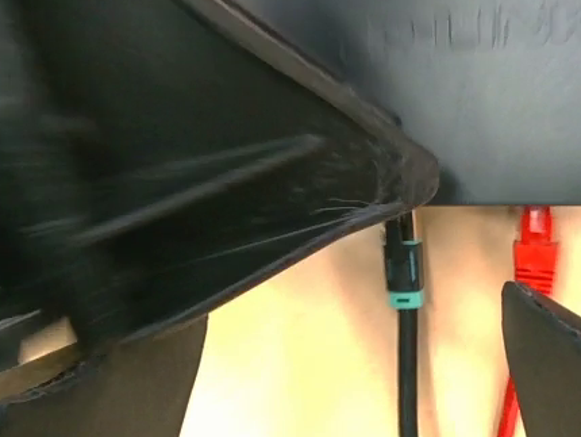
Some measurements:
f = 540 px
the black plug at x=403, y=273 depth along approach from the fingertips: 17 millimetres
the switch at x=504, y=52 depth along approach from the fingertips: 45 millimetres
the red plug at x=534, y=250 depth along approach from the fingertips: 14 millimetres
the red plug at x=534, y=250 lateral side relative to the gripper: right
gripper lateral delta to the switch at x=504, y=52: right: 41 millimetres
